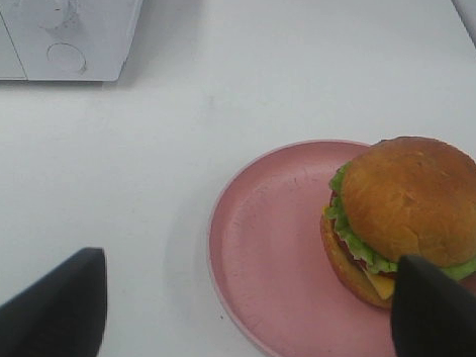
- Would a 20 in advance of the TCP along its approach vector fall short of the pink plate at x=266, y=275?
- No.
